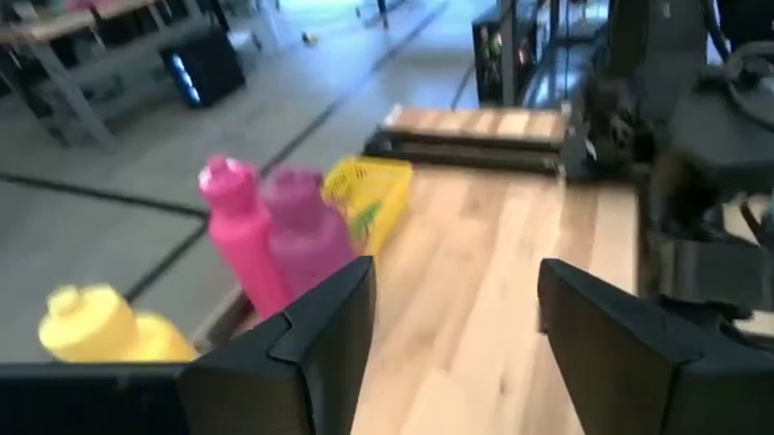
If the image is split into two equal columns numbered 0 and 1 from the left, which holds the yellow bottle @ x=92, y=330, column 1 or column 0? Column 0
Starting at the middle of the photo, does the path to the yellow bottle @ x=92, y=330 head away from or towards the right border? Away from
